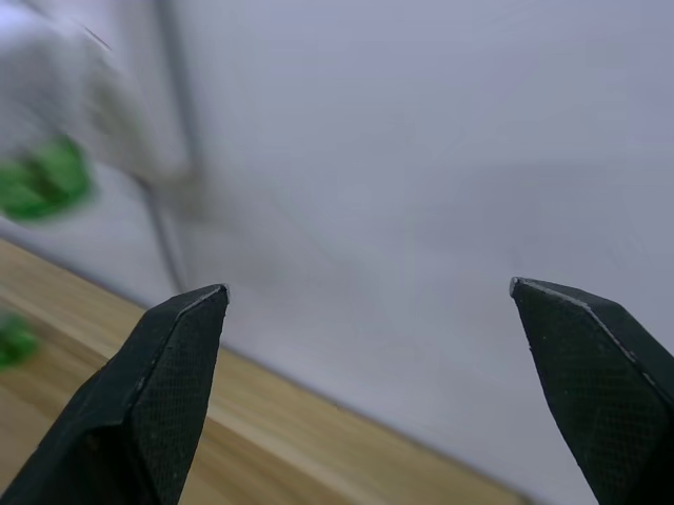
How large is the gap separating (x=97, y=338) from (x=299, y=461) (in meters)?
0.217

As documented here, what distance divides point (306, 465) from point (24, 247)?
1.383 ft

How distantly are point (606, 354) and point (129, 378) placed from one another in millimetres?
77

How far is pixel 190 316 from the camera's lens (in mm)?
79

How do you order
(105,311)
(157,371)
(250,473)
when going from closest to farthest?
(157,371) → (250,473) → (105,311)

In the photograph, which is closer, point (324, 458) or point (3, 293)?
point (324, 458)

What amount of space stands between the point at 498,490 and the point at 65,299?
16.47 inches

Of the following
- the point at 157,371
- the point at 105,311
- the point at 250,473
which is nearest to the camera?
the point at 157,371

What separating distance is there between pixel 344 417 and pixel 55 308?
30.1 centimetres

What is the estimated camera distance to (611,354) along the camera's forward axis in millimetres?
67

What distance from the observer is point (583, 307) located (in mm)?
76

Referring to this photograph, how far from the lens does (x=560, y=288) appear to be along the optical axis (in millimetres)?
90

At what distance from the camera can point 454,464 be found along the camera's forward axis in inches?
11.38

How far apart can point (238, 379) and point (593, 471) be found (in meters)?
0.304

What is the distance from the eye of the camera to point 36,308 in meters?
0.396

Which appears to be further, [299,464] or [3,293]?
[3,293]

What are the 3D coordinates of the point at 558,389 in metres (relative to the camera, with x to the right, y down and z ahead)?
(0.044, 0.027, 0.082)

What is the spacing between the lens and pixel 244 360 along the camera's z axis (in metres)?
0.352

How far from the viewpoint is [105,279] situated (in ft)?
1.416

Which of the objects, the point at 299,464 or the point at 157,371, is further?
the point at 299,464

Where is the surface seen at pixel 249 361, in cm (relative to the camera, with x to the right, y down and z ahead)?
(-7.6, 9.1, 35.4)

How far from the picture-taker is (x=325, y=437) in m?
0.304

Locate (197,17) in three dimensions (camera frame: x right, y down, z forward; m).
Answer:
(-0.073, -0.124, 0.210)
